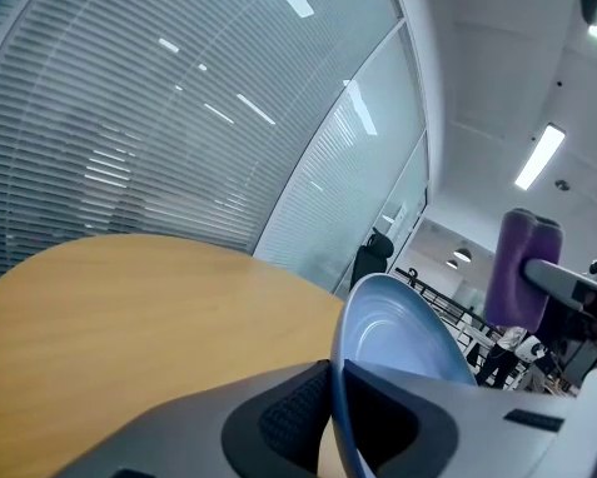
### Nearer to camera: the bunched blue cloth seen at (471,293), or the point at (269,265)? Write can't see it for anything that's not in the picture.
can't see it

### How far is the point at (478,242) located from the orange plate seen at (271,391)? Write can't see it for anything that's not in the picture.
can't see it

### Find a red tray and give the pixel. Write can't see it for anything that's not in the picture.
can't see it

